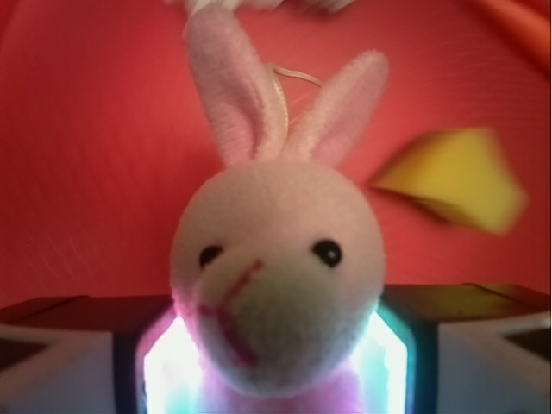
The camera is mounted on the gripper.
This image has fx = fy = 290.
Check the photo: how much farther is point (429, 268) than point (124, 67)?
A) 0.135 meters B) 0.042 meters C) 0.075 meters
B
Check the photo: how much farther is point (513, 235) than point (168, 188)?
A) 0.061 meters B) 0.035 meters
B
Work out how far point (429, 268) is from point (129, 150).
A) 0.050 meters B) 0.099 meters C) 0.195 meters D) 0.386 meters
C
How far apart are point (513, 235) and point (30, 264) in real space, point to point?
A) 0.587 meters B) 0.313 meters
B
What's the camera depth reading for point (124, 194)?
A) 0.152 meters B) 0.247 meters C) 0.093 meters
A
